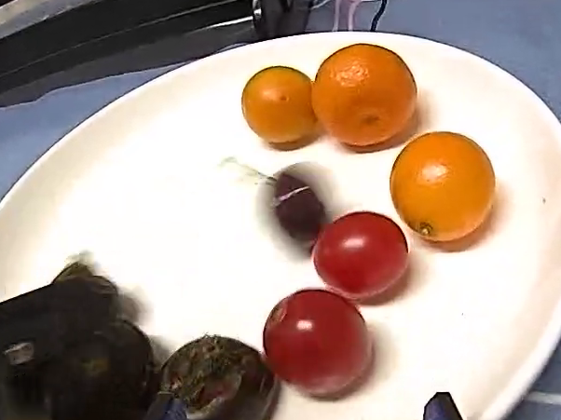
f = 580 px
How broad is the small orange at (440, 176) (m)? Best guess: 0.036 metres.
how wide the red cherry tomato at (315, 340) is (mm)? It measures about 33 millimetres.
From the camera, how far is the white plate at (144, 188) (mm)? 279 millimetres.
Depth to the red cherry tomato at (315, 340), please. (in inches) Approximately 6.4 inches.
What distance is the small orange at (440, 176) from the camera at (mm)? 184 millimetres from the camera.
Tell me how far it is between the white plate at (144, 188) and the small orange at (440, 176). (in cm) Close to 15.7 centimetres.
